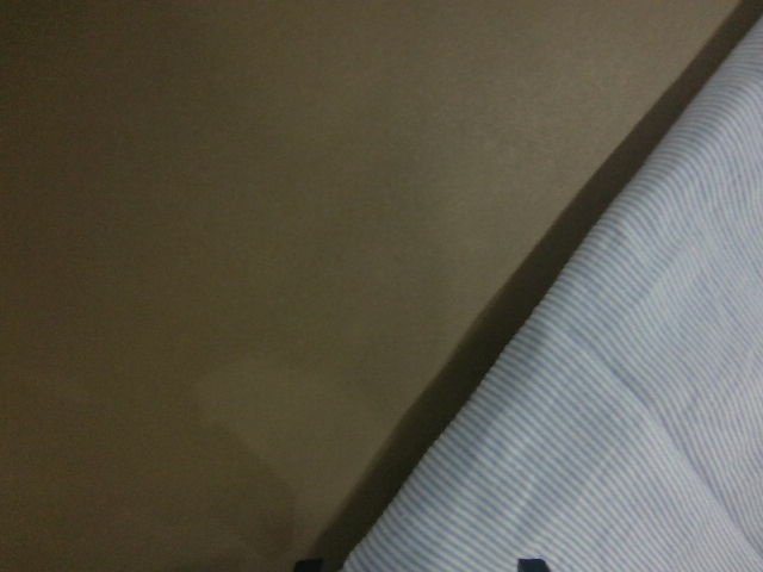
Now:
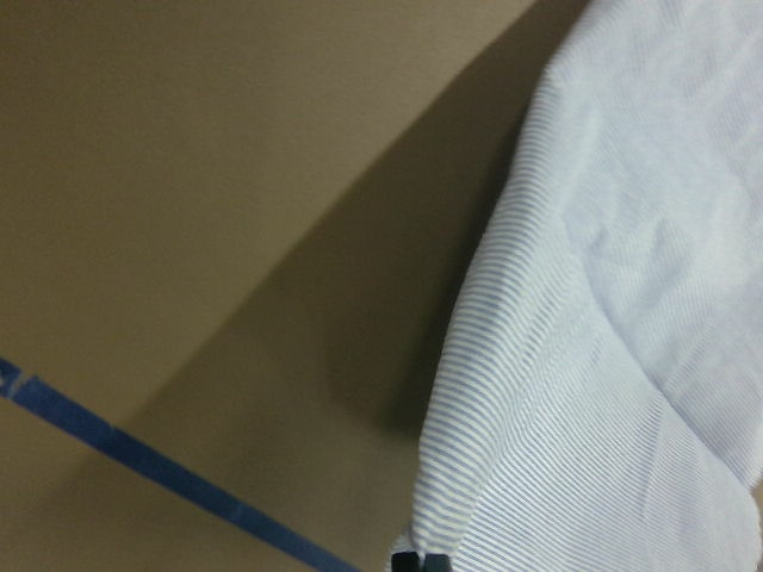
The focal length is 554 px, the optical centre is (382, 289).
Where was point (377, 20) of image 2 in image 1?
[450, 193]
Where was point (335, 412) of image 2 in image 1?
out of view
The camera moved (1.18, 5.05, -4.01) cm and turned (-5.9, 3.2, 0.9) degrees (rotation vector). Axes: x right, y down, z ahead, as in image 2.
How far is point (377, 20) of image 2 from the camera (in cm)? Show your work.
Match in image 1: (450, 193)
Lens distortion: small
Corrected for the turn = (450, 193) rotated by (5.9, -3.2, -0.9) degrees = (418, 133)
Shift in y = 133 - 20 = 113 px
Pixels from centre = 133 - 289 = -156 px
Depth = (focal length · move down - pixels from centre · move ahead) / shift = (554 · 5.05 - (-156) · (-4.01)) / 113 = (2797.7 - 625.56) / 113 = 2172.14 / 113 = 19.2 cm
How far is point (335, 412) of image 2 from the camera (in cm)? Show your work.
Match in image 1: out of view, so can't triangulate
Estimated depth ≈ 22.7 cm
